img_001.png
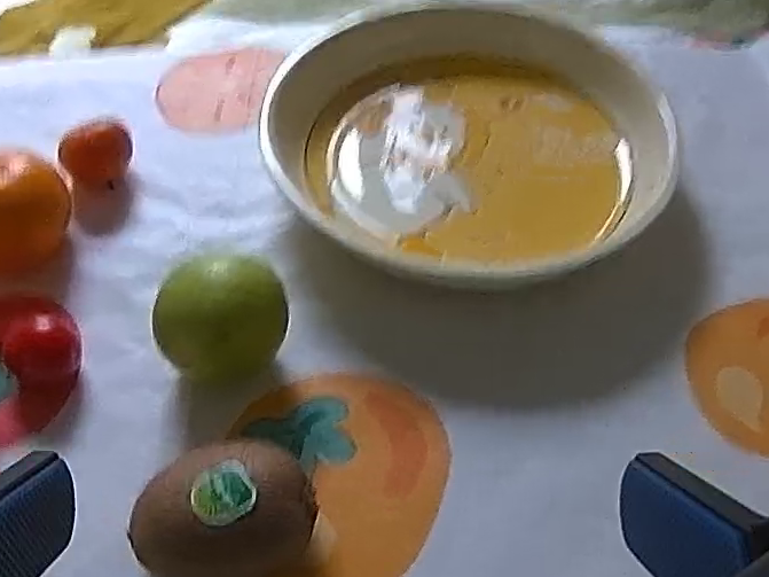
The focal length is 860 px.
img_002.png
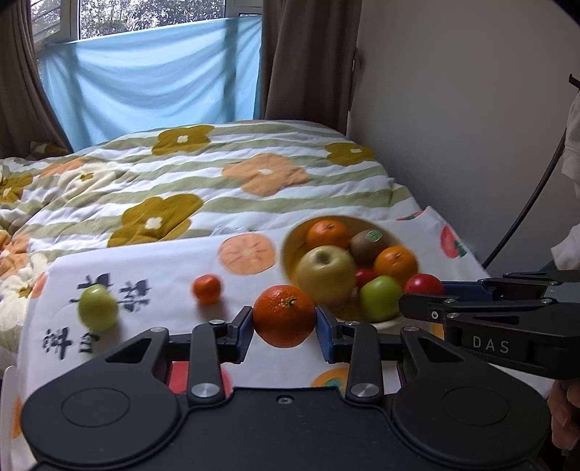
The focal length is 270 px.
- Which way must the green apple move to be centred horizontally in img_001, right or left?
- Right.
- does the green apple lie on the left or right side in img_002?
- Left.
